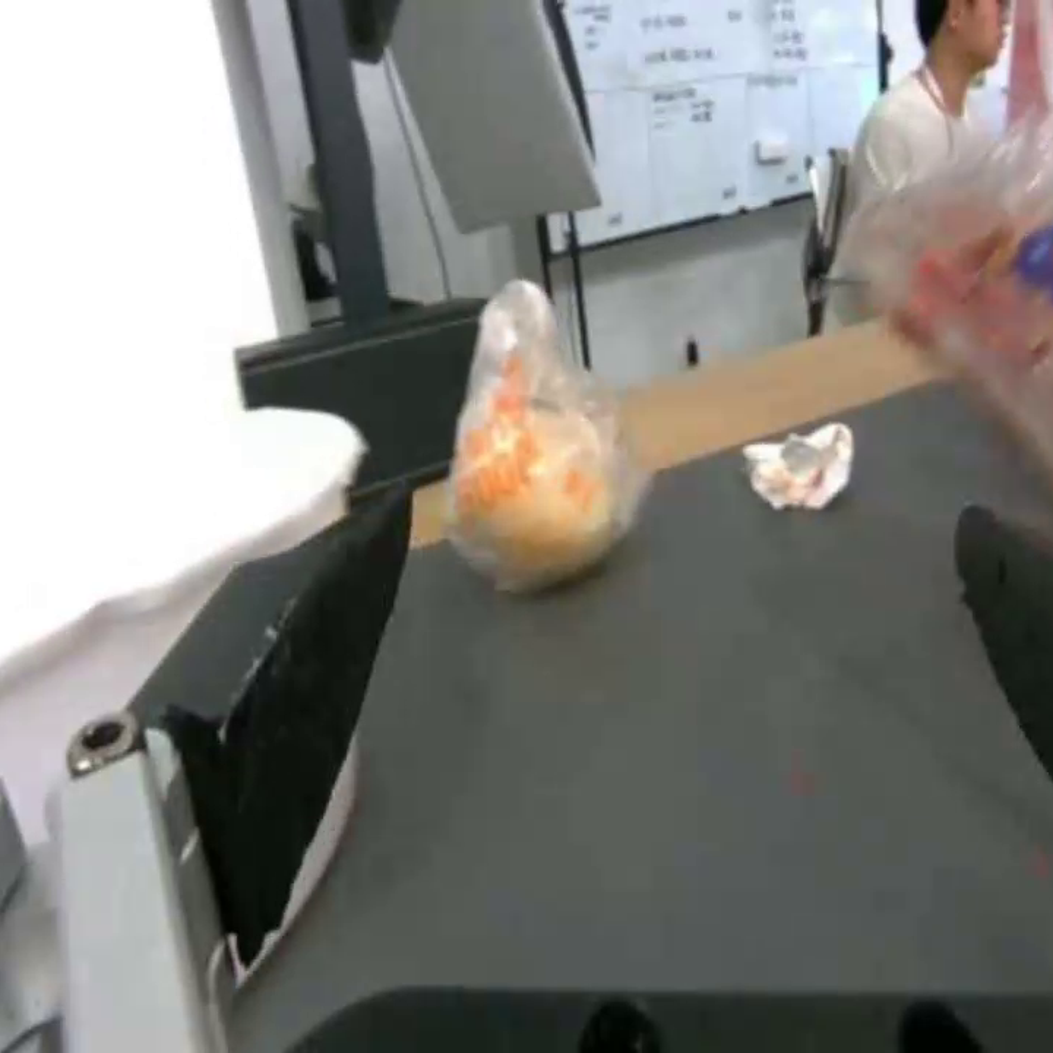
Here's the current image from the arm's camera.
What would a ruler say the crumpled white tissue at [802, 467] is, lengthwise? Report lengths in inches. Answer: 2.2in
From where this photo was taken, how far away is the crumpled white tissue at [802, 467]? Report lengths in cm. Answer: 38.1cm
